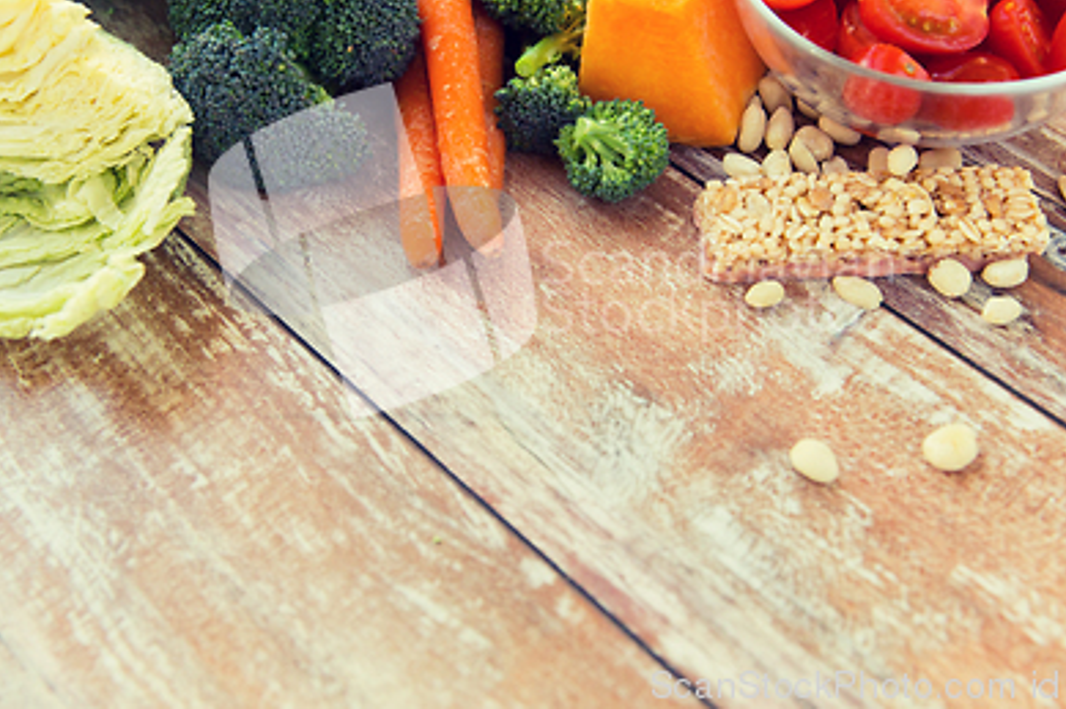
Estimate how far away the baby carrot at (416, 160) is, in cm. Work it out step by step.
Edge pixels: (416, 55), (424, 267)
True size ≈ 6.7 cm
Apparent size = √((424 − 416)² + (267 − 55)²) = 212 px
Focal length ≈ 1720 px
Depth = focal length × true size ÷ apparent size = 1720 × 6.7 ÷ 212 = 54.4 cm
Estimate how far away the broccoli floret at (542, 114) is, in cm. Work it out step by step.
Edge pixels: (496, 104), (590, 104)
True size ≈ 3.0 cm
Apparent size = 590 − 496 = 94 px
Depth = focal length × true size ÷ apparent size = 1720 × 3.0 ÷ 94 = 54.9 cm
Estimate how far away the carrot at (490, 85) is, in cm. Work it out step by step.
Edge pixels: (479, 3), (500, 189)
True size ≈ 6.2 cm
Apparent size = √((500 − 479)² + (189 − 3)²) = 187 px
Depth = focal length × true size ÷ apparent size = 1720 × 6.2 ÷ 187 = 57.0 cm
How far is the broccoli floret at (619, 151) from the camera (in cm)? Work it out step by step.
Edge pixels: (554, 143), (669, 143)
True size ≈ 3.5 cm
Apparent size = 669 − 554 = 115 px
Depth = focal length × true size ÷ apparent size = 1720 × 3.5 ÷ 115 = 52.3 cm
